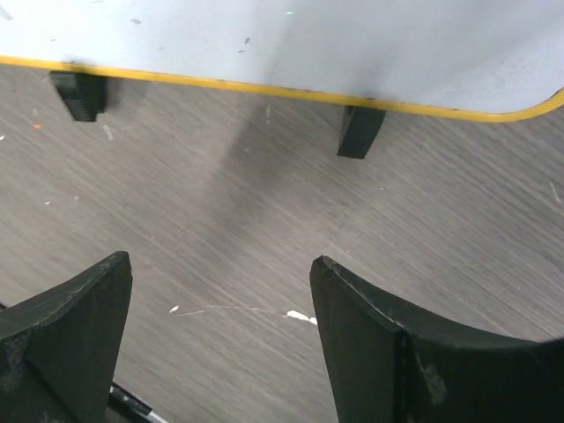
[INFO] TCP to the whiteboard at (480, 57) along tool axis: 0.043 metres
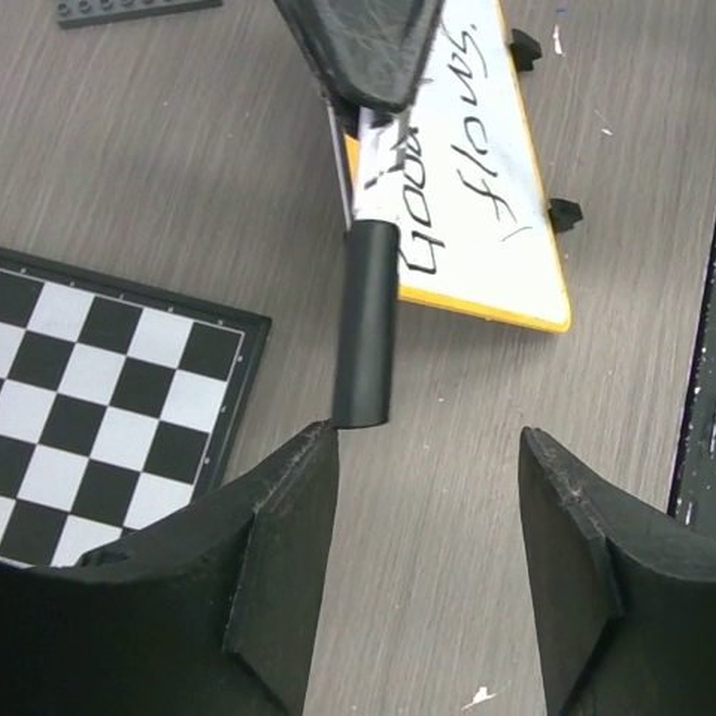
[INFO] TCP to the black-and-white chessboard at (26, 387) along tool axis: 0.179 metres
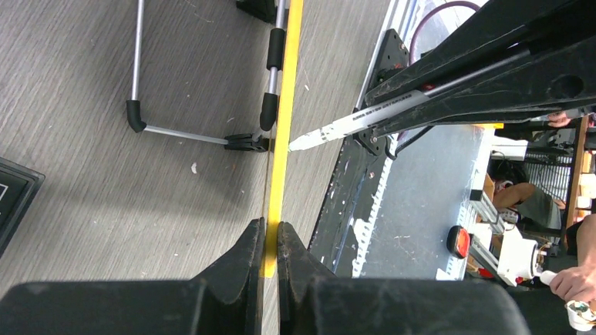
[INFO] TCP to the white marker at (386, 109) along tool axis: 0.053 metres
